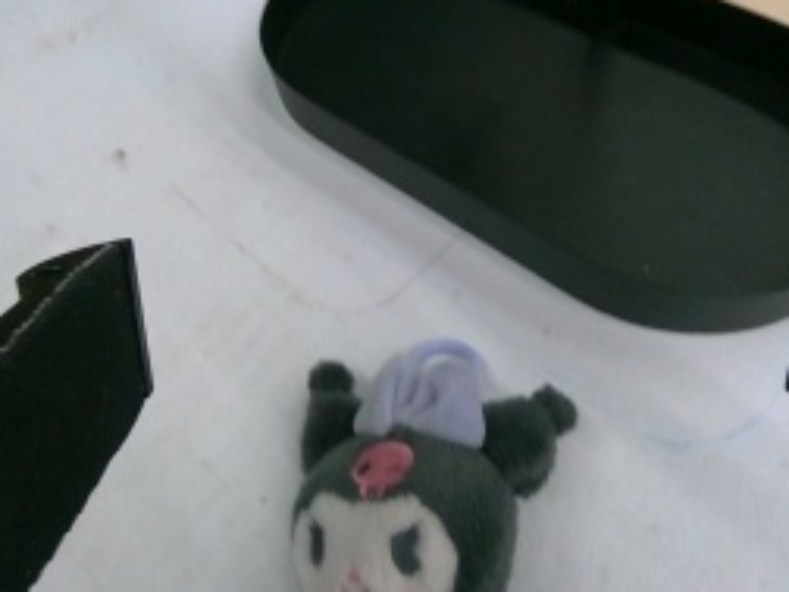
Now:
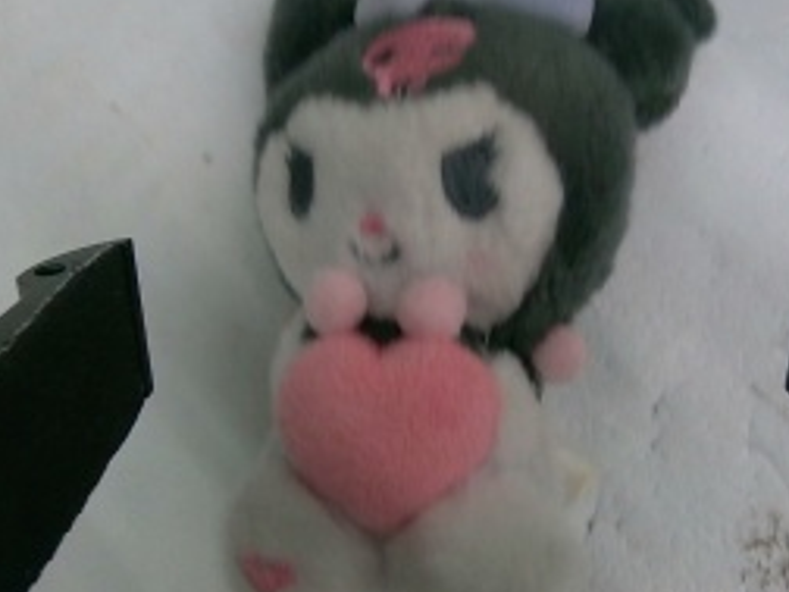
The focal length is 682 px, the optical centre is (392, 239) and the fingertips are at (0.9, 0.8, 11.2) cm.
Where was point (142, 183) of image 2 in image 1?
[221, 517]
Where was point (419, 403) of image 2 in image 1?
out of view
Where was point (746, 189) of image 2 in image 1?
[618, 522]
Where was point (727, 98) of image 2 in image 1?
[605, 453]
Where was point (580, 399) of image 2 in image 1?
out of view
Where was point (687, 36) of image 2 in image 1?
[550, 434]
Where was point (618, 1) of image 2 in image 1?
[507, 416]
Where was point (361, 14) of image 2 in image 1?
[357, 424]
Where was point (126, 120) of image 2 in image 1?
[212, 472]
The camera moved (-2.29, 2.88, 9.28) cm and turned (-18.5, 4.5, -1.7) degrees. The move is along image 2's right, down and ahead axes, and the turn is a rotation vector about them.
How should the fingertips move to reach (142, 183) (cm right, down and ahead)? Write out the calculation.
In image 1: (221, 517)
Lens distortion: small
Corrected for the turn = (221, 517) rotated by (18.5, -4.5, 1.7) degrees = (172, 281)
Parallax in y = 281 - 183 = 98 px
Pixels from centre = 281 - 239 = 42 px
Depth = (focal length * move down - pixels from centre * move ahead) / parallax = (682 * 2.88 - 42 * 9.28) / 98 = (1964.16 - 389.76) / 98 = 1574.4 / 98 = 16.1 cm
Right of the camera = (x - centre x) * depth / focal length = (142 - 392) * 16.1 / 682 = -5.9 cm
Down from the camera = (y - centre y) * depth / focal length = (183 - 239) * 16.1 / 682 = -1.3 cm
Offset = (right, down, depth) - fingertips = (-5.9, -1.3, 16.1) - (0.9, 0.8, 11.2) = (-6.8, -2.1, 4.9) cm
If I closed now, would that point be between the fingertips? no
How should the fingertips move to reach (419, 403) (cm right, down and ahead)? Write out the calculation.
In image 1: out of view, so can't triangulate
Depth: about 8.7 cm
Right of the camera = (x - centre x) * depth / focal length = (419 - 392) * 8.7 / 682 = 0.3 cm
Down from the camera = (y - centre y) * depth / focal length = (403 - 239) * 8.7 / 682 = 2.1 cm
Offset = (right, down, depth) - fingertips = (0.3, 2.1, 8.7) - (0.9, 0.8, 11.2) = (-0.6, 1.3, -2.5) cm
If I closed now, would that point be between the fingertips? maybe
